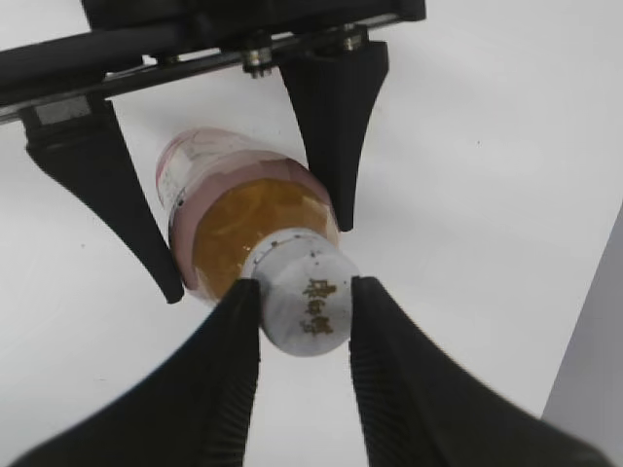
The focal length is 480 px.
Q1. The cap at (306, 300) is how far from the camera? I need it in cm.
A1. 12.0

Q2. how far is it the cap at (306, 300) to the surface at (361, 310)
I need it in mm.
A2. 21

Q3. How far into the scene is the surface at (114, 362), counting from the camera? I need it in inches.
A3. 13.0

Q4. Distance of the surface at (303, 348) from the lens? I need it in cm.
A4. 12.1

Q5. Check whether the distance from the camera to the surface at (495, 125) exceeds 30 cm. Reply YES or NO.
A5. YES

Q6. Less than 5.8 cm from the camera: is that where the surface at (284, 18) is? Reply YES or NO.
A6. NO

